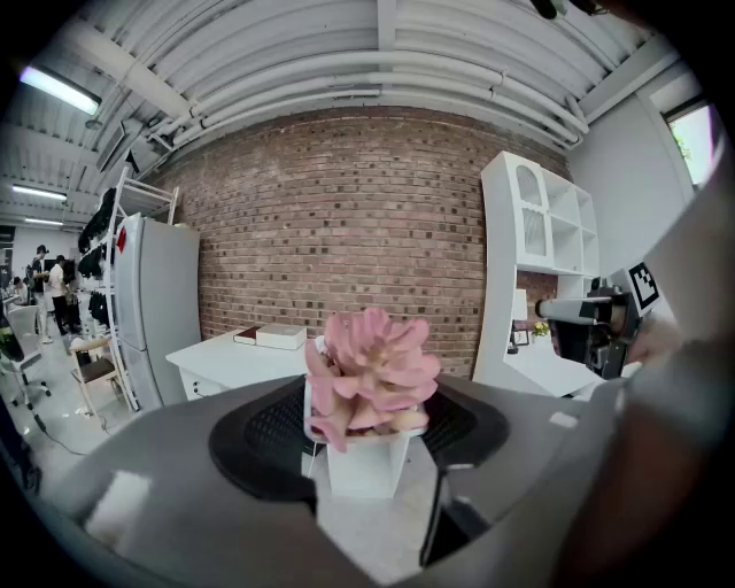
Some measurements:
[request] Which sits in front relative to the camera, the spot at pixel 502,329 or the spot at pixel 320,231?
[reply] the spot at pixel 502,329
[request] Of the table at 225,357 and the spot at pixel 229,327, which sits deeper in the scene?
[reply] the spot at pixel 229,327
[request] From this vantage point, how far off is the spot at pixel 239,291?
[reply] 111.0 cm
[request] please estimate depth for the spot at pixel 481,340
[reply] 97.1 cm
